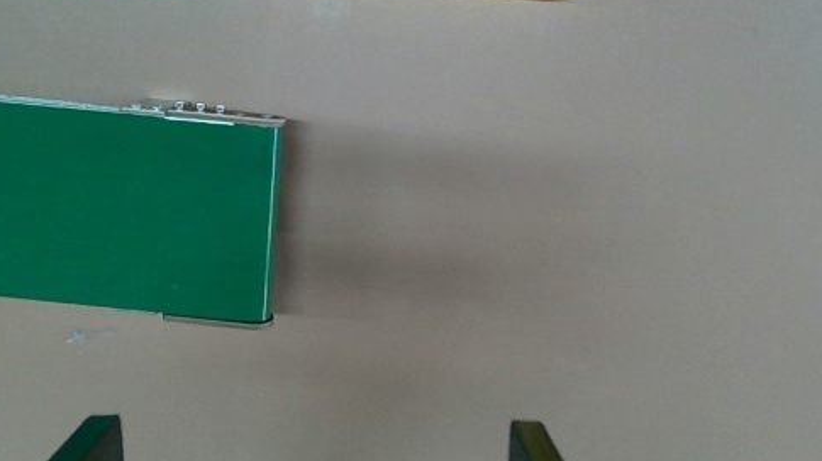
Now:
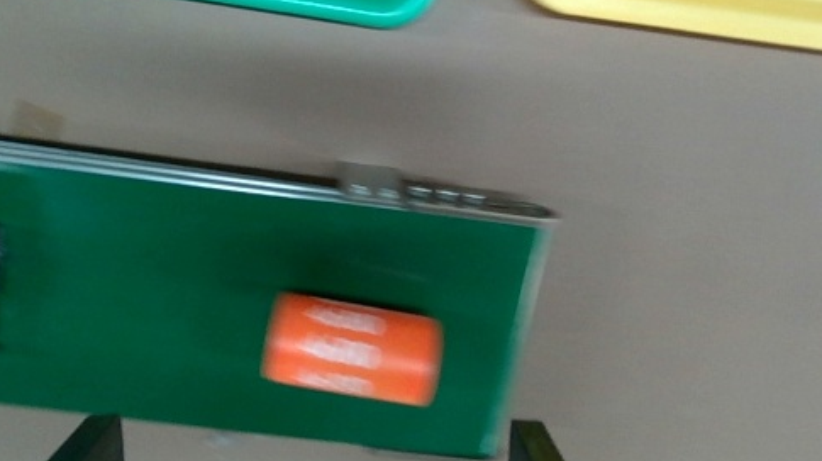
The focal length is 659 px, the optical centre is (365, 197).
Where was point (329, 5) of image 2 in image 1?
out of view
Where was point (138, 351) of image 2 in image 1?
out of view
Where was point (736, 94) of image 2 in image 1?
[445, 28]
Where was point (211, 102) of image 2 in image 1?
[46, 54]
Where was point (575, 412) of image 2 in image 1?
[362, 304]
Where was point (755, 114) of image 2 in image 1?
[463, 43]
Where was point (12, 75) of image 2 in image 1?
out of view
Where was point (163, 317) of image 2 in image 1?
out of view
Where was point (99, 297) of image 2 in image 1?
out of view
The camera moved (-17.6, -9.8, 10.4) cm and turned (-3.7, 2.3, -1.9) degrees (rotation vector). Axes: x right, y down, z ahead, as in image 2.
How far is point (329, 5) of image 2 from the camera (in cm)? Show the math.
In image 1: out of view, so can't triangulate
Estimated depth ≈ 35.5 cm
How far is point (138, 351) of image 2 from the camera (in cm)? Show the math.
In image 1: out of view, so can't triangulate
Estimated depth ≈ 36.6 cm
